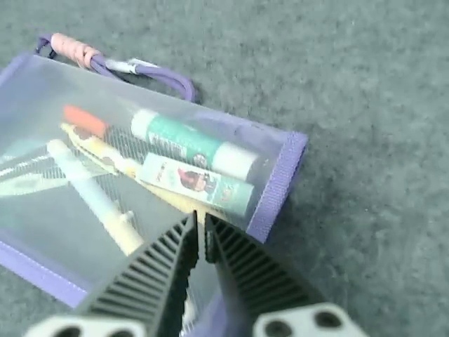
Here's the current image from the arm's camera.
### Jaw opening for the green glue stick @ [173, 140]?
Around 1.9 centimeters

